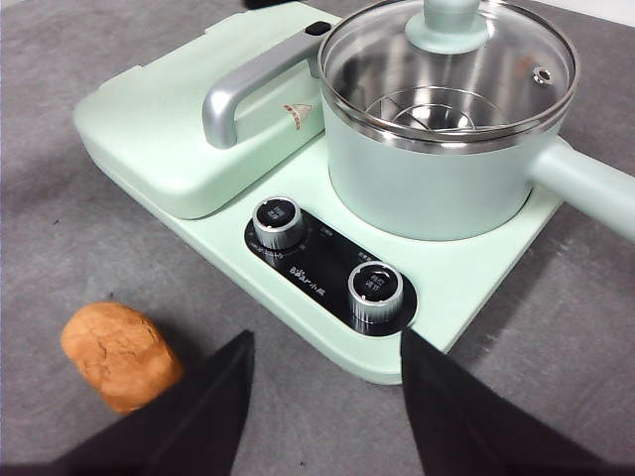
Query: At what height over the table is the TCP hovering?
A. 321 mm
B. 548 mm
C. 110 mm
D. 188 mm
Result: D
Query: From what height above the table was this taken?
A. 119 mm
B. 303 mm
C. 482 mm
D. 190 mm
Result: B
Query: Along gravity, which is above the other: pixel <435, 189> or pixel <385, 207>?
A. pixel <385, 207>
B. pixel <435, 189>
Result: B
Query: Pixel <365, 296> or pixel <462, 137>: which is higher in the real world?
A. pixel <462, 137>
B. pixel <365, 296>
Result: A
